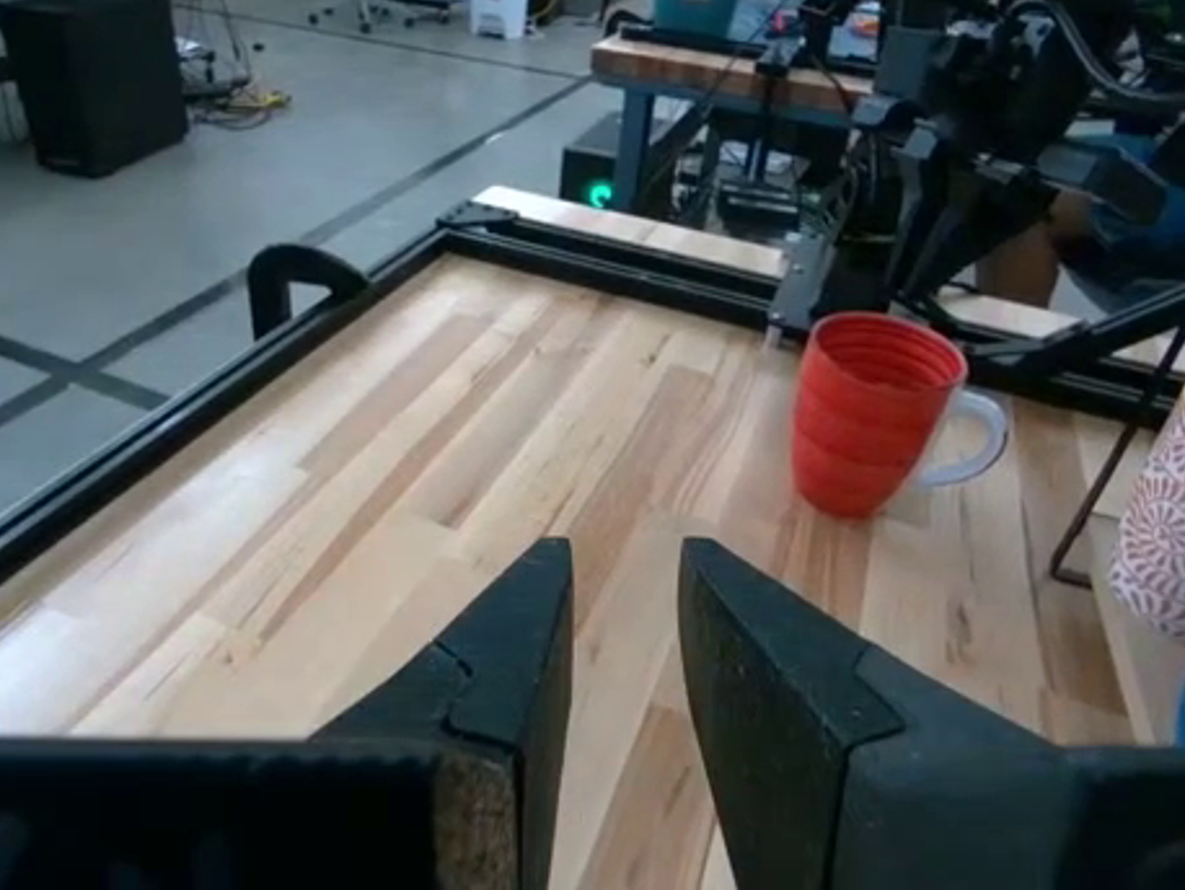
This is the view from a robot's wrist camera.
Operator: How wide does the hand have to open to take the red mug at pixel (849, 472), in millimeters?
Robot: 116 millimetres
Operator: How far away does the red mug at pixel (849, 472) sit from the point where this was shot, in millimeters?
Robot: 481 millimetres
